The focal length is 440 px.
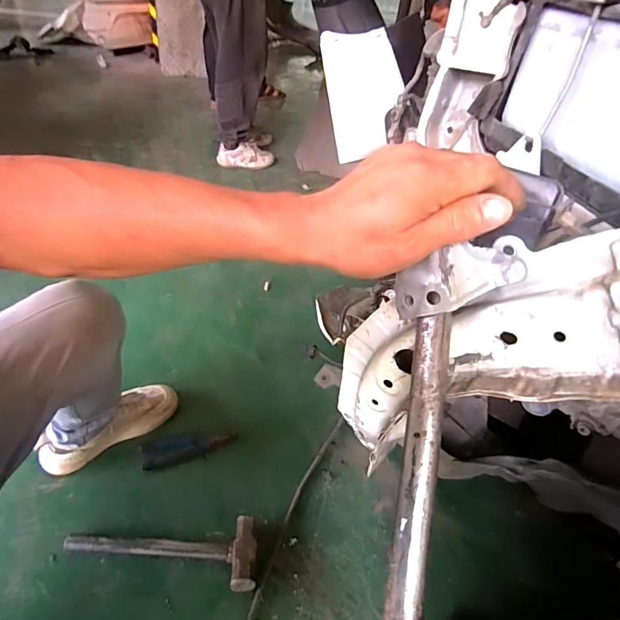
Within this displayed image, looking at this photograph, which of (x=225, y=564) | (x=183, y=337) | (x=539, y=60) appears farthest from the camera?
(x=183, y=337)

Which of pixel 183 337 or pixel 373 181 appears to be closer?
pixel 373 181

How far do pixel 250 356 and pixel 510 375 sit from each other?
35.24 inches

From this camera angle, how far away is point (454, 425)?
931 millimetres

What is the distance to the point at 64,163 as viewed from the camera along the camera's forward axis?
0.294m

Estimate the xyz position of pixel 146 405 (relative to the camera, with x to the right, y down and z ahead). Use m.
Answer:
(-0.337, 0.197, 0.900)

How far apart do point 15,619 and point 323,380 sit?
647 mm

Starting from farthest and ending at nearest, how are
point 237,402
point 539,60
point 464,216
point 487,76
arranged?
point 237,402
point 487,76
point 539,60
point 464,216

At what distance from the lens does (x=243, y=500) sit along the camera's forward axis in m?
0.844

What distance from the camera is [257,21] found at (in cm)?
163.3

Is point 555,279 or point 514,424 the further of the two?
point 514,424

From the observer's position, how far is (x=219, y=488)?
85.6cm

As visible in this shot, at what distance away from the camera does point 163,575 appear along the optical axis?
723mm

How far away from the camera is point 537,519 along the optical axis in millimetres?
817

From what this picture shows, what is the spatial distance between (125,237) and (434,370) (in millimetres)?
222

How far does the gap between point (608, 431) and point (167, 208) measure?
794 mm

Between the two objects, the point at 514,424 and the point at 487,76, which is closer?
the point at 487,76

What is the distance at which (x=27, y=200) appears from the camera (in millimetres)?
276

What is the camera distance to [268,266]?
4.541ft

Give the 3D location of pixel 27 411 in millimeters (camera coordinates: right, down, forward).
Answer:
(-310, 111, 479)

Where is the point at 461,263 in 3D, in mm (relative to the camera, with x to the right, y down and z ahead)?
(97, -30, 280)

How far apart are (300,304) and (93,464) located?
673 mm

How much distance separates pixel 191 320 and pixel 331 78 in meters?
1.311
